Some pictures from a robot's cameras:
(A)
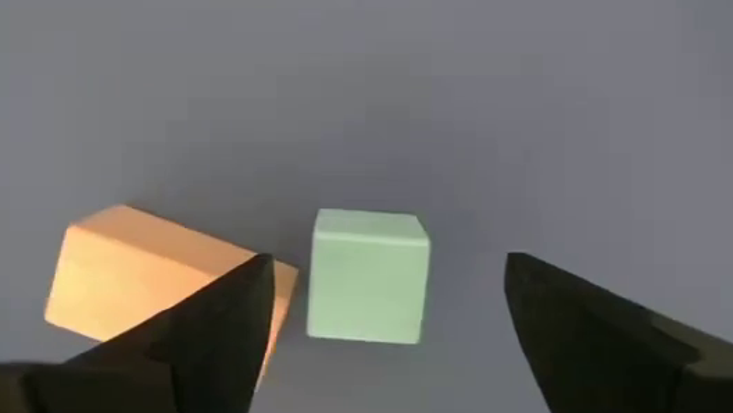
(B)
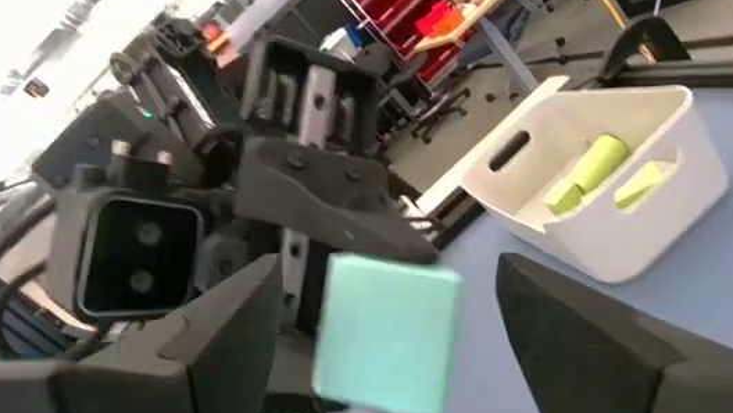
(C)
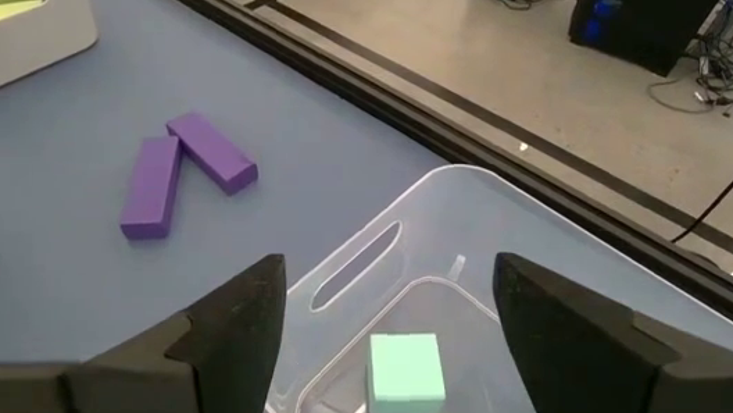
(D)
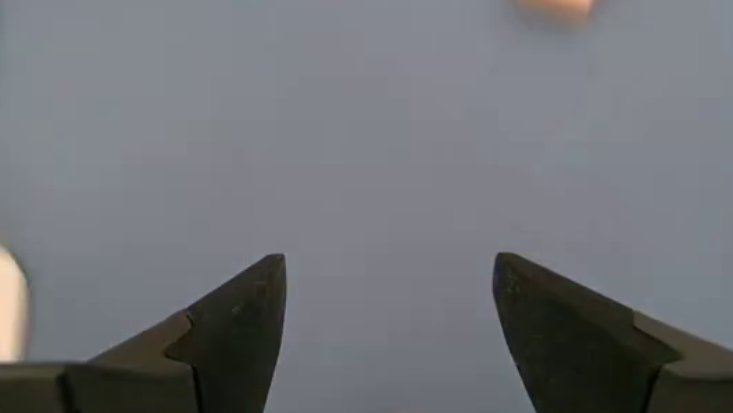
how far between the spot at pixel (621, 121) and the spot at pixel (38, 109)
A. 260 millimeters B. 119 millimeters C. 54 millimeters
A
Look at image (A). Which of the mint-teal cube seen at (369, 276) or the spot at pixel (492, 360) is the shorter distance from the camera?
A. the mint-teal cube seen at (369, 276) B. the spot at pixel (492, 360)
A
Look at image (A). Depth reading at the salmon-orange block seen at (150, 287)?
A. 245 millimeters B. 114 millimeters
B
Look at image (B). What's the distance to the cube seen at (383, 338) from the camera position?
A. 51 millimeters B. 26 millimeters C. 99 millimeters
C
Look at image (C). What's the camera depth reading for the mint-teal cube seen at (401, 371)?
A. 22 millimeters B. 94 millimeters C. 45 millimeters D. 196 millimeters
D
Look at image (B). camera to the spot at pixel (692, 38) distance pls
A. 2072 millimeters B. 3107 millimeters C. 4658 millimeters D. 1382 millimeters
A
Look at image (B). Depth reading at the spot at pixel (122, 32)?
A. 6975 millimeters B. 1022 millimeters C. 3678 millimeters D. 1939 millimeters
C
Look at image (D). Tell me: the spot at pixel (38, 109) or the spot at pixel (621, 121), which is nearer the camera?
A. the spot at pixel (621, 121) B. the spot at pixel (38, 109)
A
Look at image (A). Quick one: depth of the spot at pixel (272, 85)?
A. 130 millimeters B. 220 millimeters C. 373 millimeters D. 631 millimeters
A
